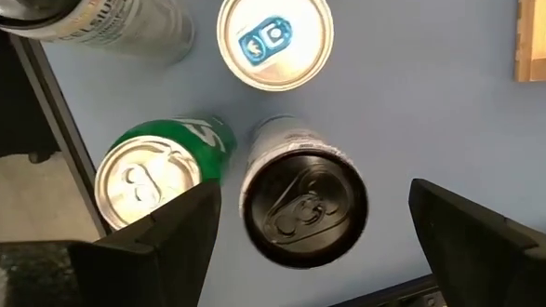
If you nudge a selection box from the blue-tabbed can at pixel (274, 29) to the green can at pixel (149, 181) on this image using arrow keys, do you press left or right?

left

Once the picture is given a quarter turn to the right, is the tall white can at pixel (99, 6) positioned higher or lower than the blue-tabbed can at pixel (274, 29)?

higher

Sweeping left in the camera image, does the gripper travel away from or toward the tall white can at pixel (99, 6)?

toward

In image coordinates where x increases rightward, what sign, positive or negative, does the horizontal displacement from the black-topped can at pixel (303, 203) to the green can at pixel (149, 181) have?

negative

